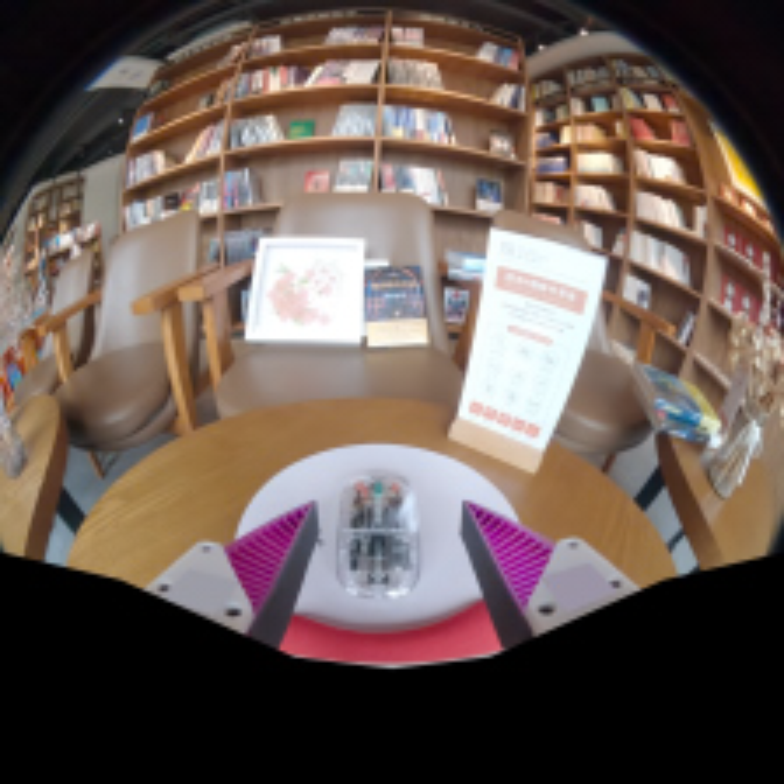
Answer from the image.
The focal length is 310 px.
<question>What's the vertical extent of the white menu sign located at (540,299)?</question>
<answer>I'd say 212 mm.</answer>
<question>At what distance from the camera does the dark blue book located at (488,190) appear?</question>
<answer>The dark blue book located at (488,190) sits about 1533 mm away.</answer>
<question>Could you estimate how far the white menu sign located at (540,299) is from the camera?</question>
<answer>The camera is 227 mm from the white menu sign located at (540,299).</answer>
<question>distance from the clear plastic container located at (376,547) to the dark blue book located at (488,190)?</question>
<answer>Estimated: 1998 mm.</answer>
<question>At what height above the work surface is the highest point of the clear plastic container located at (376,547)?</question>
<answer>Its top is 37 mm up.</answer>
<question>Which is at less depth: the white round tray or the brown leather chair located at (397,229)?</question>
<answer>The white round tray is nearer the lens.</answer>
